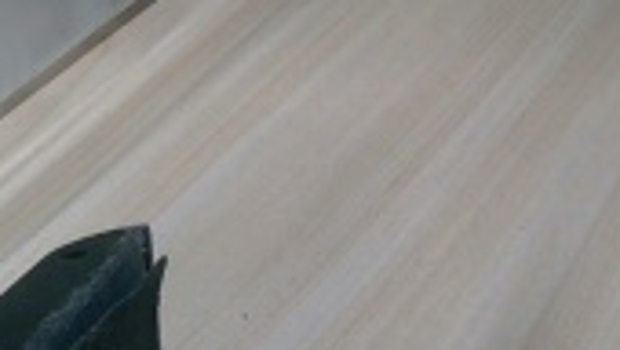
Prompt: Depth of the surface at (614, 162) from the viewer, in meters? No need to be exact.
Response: around 0.20 meters

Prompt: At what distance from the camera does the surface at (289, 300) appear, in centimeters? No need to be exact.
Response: around 17 centimeters

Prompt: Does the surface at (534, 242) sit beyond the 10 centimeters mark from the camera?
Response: yep

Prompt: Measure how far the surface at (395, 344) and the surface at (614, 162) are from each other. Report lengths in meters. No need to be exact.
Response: around 0.08 meters

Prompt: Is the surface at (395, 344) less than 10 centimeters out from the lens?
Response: nope

